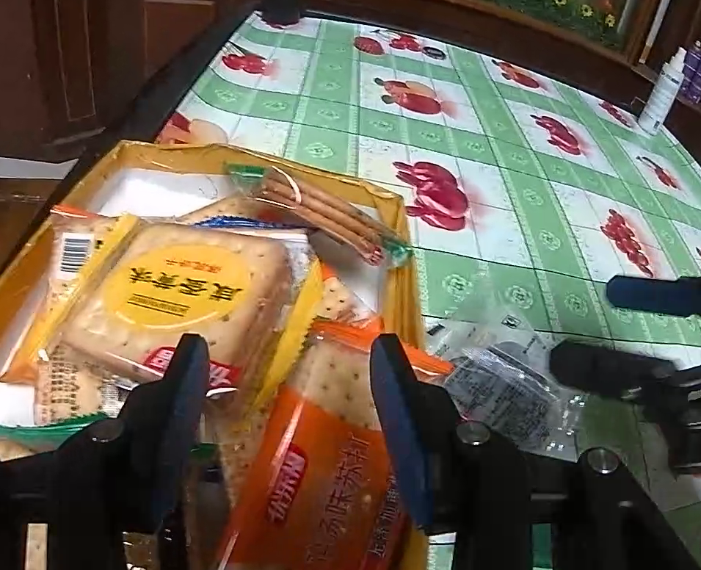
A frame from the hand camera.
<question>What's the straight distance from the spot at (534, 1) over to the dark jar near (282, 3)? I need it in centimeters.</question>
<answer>106.2 cm</answer>
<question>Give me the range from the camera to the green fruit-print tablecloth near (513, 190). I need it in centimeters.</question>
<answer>39.0 cm</answer>
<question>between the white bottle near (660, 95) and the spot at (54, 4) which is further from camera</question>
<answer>the spot at (54, 4)</answer>
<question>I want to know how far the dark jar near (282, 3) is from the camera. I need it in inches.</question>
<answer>21.3 in</answer>
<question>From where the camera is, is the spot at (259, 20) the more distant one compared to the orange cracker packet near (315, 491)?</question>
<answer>yes</answer>
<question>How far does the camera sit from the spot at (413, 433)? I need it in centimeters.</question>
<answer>8.6 cm</answer>
